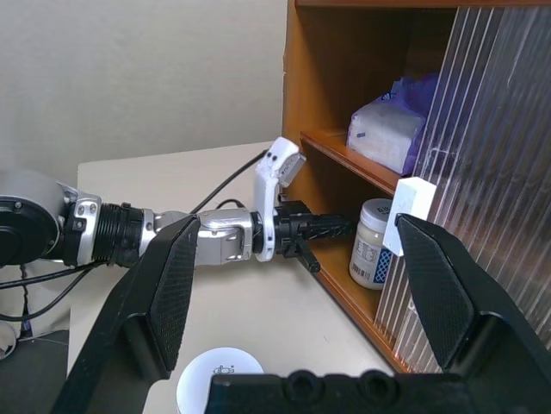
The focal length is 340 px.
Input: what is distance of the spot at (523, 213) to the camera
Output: The spot at (523, 213) sits about 18.6 centimeters away.
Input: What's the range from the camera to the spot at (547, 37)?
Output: Roughly 16.1 centimeters.
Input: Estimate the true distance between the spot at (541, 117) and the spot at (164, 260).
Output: The distance is about 19.5 centimeters.
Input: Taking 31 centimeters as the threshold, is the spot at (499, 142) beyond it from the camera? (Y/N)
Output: N
